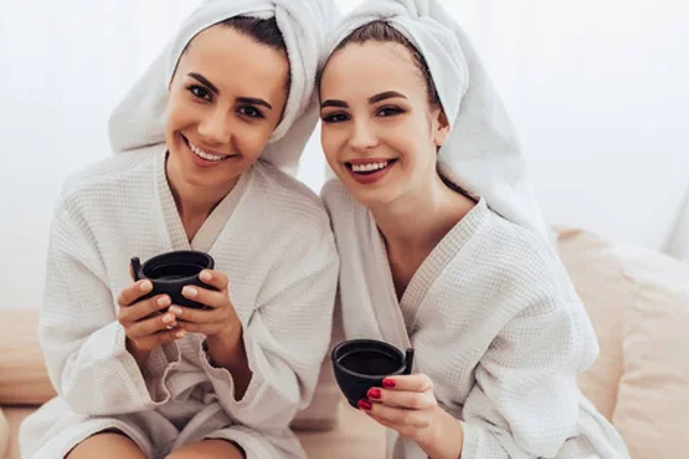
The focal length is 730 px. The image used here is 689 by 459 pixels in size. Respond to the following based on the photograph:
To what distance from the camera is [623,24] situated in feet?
6.04

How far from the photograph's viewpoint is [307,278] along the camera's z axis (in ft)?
4.48

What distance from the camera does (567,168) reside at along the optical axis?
200 cm

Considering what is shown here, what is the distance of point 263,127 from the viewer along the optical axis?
1.23 meters

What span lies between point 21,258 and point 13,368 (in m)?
0.46

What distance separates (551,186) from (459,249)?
0.82 meters

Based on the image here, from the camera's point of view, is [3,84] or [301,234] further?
[3,84]

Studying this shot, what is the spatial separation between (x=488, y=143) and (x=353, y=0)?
2.13 feet

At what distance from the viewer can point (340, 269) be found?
1.42m

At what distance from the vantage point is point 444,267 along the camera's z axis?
131 centimetres

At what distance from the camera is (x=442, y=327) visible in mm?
1332

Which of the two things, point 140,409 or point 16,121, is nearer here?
point 140,409

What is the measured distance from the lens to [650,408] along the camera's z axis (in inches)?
59.3

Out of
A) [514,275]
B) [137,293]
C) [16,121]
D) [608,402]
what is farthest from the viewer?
[16,121]

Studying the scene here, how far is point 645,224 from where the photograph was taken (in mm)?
2080

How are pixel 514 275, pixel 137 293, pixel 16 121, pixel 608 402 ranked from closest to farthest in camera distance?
pixel 137 293 → pixel 514 275 → pixel 608 402 → pixel 16 121

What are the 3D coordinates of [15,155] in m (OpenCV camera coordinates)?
(-0.88, -0.20, 1.96)

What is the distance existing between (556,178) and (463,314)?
0.85 m

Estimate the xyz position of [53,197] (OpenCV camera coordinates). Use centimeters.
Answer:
(-80, -9, 200)

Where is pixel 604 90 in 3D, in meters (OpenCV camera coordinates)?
(0.67, -0.36, 1.91)

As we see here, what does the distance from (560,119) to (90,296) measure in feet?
4.13

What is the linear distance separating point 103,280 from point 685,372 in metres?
1.16

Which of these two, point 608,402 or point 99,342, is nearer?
point 99,342
